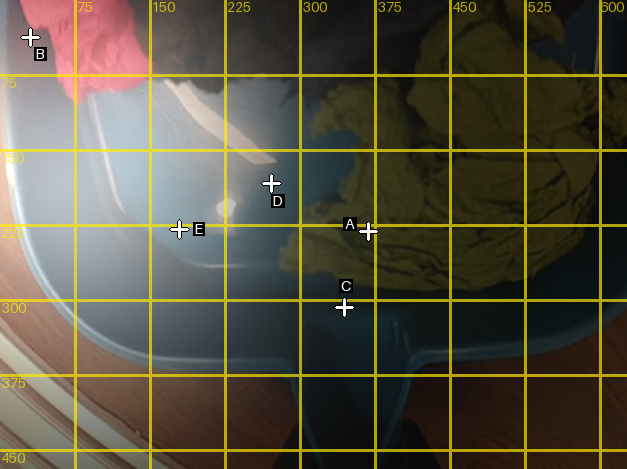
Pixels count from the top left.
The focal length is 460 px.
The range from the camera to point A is 79 mm.
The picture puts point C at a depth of 81 mm.
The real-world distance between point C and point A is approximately 14 mm.
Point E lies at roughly 92 mm from the camera.
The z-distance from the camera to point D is 88 mm.
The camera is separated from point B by 67 mm.
